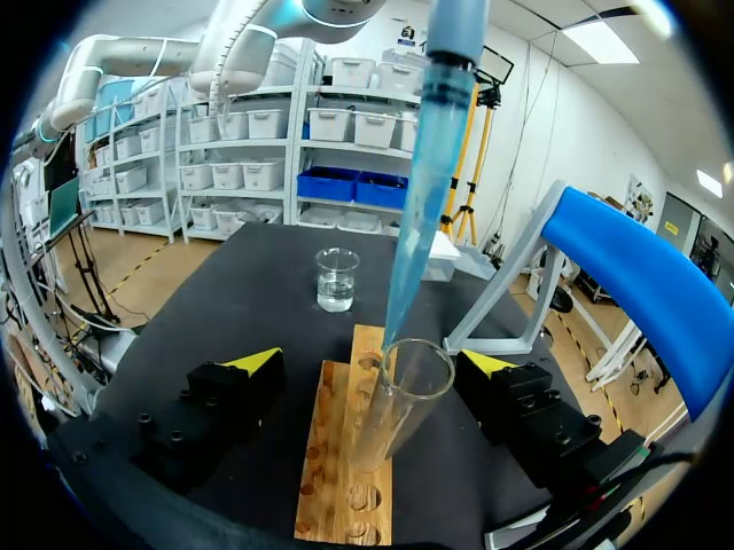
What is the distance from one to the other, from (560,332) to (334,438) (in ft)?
7.188

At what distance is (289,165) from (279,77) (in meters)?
0.746

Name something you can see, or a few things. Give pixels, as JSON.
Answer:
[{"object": "test tube", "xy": [396, 413]}]

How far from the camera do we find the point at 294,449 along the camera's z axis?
18.2 centimetres

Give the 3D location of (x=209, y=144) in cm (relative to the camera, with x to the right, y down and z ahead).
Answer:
(-131.8, -99.4, 144.6)

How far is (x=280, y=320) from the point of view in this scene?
34.0 cm

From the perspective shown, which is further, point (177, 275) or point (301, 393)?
point (177, 275)

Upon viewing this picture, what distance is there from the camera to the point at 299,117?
4.634ft

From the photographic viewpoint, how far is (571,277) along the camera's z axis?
6.993ft

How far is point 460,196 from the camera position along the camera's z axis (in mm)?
2172

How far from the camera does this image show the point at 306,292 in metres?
0.405

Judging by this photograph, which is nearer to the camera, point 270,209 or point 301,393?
point 301,393

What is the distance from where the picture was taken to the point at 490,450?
0.627 ft

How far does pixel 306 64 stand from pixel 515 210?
7.935 ft

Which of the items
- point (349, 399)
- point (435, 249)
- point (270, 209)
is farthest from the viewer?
point (270, 209)

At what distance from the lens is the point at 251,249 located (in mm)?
506

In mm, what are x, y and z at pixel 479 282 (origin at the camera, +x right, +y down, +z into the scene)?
(246, 34, 514)

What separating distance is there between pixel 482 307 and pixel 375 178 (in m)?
2.002
